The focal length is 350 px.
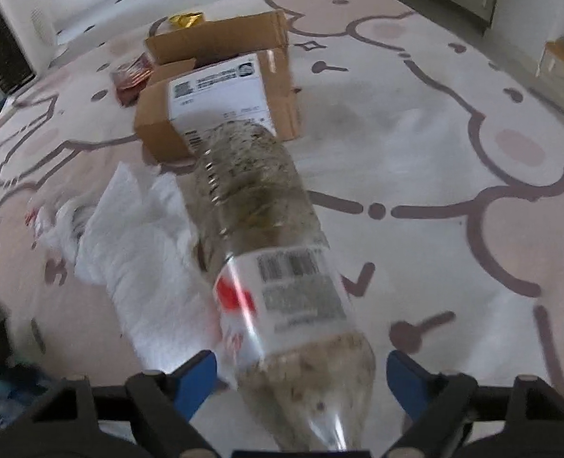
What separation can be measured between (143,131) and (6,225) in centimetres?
21.2

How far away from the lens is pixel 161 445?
2.22 inches

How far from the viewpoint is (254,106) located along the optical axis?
0.264 meters

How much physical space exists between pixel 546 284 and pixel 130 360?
0.295 metres

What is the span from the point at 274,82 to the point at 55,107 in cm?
37.6

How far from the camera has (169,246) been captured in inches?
8.22

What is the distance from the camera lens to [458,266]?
216 millimetres

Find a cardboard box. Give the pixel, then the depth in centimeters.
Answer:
(221, 95), 26.2 centimeters

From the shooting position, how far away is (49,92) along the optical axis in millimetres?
464

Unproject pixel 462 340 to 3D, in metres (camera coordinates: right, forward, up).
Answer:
(0.111, 0.190, -0.066)

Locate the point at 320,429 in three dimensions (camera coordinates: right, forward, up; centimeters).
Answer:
(1.4, 12.3, -7.8)

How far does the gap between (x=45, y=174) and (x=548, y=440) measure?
0.457m

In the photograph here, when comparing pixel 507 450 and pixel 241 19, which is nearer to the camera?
pixel 507 450

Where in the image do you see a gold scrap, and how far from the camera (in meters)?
(184, 19), 0.454 meters

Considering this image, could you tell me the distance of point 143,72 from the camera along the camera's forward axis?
1.240 feet

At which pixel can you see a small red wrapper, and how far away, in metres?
[132,77], 0.376 metres

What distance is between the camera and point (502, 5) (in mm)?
1464

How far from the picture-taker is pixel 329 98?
1.073 feet

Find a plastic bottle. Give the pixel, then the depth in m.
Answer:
(277, 271), 0.162 m

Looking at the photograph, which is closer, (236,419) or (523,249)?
(236,419)

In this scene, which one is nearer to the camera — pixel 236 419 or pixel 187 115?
pixel 236 419

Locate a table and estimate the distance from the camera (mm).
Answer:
(535, 186), 242 mm
